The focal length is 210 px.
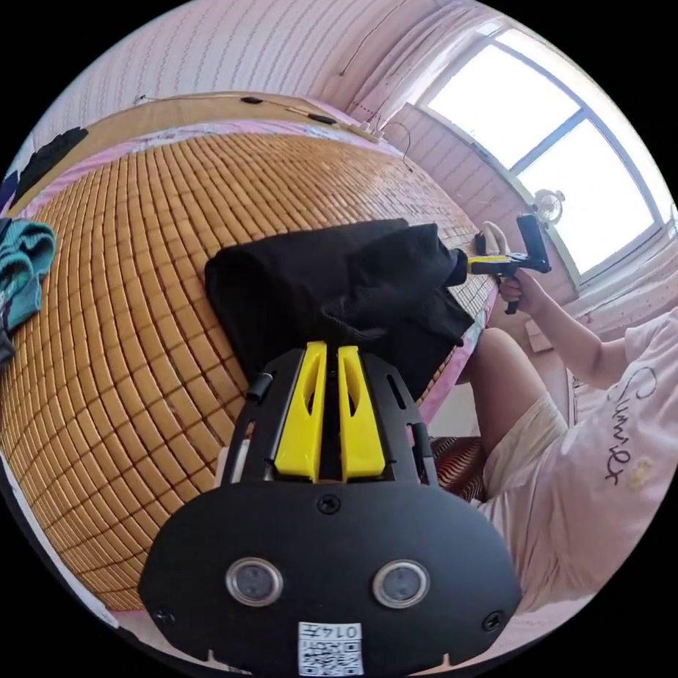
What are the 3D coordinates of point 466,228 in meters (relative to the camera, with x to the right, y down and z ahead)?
(0.549, -0.480, 0.718)

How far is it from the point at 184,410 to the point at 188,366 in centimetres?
4.2

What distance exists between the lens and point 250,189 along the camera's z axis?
0.934ft

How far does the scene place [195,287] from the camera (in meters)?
0.194

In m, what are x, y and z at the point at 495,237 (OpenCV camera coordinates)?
(0.588, -0.382, 0.589)

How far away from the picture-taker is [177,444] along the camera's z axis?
0.135 m

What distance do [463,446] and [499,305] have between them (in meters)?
1.341

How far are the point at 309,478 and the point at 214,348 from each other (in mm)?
172

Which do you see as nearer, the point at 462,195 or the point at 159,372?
the point at 159,372

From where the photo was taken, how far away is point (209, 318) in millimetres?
189

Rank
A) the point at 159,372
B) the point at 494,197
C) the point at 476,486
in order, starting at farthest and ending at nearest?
the point at 494,197
the point at 476,486
the point at 159,372

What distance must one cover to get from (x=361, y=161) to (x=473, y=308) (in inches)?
22.53

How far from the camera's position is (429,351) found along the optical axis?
0.298m

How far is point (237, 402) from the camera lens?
0.176 m

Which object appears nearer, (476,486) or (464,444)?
(476,486)

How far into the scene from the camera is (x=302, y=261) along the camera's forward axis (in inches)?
9.91

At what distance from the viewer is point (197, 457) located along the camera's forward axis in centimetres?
13.9

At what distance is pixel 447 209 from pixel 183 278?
95.2cm

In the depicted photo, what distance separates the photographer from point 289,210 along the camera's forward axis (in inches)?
11.91

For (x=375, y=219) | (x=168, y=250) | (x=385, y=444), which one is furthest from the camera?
(x=375, y=219)

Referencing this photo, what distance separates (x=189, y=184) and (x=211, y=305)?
26.3cm

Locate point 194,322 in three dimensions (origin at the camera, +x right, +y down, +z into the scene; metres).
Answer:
(-0.148, -0.017, 0.180)

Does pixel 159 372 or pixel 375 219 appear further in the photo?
pixel 375 219
